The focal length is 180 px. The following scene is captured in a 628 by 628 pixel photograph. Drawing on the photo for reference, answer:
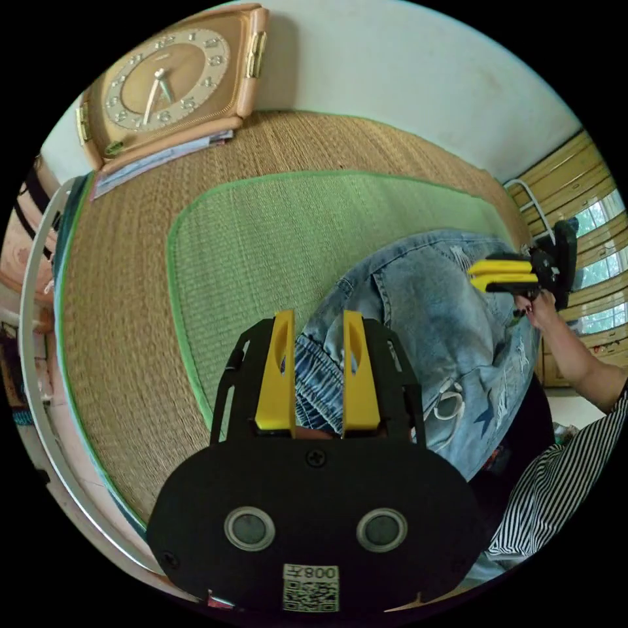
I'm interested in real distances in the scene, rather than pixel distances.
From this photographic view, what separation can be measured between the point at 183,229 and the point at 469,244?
706mm

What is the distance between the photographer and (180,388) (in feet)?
0.682

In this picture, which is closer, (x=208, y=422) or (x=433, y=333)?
(x=208, y=422)

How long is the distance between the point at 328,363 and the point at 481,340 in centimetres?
38.7

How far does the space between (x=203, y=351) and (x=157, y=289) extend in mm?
126

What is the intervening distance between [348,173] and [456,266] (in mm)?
336

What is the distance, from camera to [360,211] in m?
0.324

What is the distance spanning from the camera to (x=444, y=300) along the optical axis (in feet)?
1.057

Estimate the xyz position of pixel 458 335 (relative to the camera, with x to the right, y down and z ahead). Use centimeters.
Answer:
(30.1, 3.2, 32.3)

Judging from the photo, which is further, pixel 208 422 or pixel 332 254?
pixel 332 254

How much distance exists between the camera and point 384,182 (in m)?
0.361

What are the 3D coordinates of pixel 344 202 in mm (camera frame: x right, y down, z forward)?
(53, -236, 318)

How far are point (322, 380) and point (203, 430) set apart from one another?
192mm

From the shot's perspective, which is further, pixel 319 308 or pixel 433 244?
pixel 433 244

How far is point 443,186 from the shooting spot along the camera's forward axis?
44.9 centimetres

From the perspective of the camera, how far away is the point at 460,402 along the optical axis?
0.293 meters

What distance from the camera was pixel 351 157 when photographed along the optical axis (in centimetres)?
35.0

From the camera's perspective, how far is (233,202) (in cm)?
26.4

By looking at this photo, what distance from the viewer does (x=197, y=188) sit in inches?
9.83

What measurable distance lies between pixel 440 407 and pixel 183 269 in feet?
1.683

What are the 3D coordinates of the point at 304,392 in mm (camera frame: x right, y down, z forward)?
(-17, 93, 229)
